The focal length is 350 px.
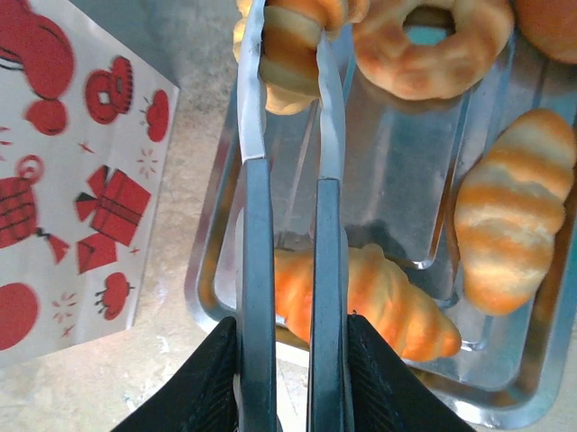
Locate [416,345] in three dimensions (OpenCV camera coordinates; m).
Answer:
(0.077, 0.080, 0.213)

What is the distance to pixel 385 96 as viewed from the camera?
10.39 inches

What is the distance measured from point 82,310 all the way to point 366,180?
0.22 meters

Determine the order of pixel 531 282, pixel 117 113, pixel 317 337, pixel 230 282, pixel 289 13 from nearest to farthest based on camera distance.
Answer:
pixel 317 337, pixel 289 13, pixel 531 282, pixel 117 113, pixel 230 282

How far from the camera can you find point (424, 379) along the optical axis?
0.24 m

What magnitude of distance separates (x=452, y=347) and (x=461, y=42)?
0.645 feet

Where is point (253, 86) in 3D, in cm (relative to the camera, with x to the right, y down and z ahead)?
(-1.0, -3.8, 10.4)

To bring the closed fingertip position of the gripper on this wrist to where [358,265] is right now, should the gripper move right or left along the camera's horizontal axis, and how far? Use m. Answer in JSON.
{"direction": "right", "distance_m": 0.041}

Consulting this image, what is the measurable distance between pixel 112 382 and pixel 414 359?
0.24 m

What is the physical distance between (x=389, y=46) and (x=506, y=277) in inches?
6.59

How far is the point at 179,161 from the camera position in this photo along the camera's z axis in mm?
299

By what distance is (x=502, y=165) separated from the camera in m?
0.21

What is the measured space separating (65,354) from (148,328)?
0.09 meters

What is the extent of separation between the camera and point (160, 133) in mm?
291

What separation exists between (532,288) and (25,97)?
11.76 inches

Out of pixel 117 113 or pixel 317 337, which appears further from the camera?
pixel 117 113

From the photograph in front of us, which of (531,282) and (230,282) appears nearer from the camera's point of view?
(531,282)

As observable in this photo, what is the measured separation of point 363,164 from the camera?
26.4 cm

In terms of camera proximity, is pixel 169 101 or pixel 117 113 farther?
pixel 169 101

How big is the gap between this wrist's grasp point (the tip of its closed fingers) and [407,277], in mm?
154

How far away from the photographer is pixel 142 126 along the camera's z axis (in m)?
0.27

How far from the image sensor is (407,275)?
0.819 ft

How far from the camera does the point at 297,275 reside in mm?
227

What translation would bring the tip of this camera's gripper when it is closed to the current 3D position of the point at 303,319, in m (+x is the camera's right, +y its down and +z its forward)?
(0.008, 0.034, 0.126)

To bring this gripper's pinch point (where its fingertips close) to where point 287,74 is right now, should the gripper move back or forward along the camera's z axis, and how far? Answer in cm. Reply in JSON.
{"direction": "forward", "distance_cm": 2.7}

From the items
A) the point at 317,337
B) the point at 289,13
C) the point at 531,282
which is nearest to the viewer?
the point at 317,337

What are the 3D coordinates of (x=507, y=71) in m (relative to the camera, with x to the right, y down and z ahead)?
(0.154, -0.101, 0.246)
